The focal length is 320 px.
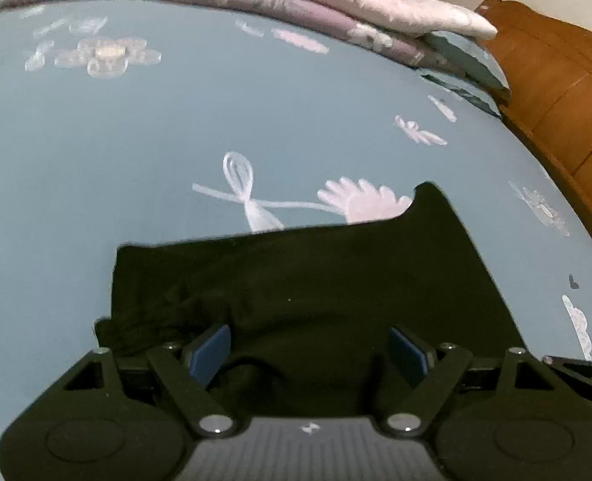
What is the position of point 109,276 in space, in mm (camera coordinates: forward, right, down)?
(181, -120, 22)

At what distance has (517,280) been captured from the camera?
34.3 centimetres

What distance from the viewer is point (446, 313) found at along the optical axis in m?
0.231

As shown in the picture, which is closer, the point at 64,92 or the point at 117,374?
the point at 117,374

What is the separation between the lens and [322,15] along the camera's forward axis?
2.673 ft

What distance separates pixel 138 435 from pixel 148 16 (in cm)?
80.1

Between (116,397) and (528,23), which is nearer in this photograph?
(116,397)

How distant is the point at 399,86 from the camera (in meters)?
0.710

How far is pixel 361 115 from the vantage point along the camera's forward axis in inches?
18.65

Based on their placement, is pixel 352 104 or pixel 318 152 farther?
pixel 352 104

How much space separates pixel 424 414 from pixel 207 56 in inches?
21.29

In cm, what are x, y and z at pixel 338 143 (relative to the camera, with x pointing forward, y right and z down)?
(38.3, 5.1, -12.1)

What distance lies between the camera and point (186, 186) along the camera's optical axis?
25.0cm

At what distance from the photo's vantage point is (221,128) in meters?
0.319

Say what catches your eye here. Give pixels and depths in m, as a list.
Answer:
- blue flowered bedsheet (270, 115): 0.372 m

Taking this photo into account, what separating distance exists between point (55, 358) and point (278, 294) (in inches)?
5.54

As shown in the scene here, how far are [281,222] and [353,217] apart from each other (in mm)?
76

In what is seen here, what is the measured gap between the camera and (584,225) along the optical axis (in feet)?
2.306
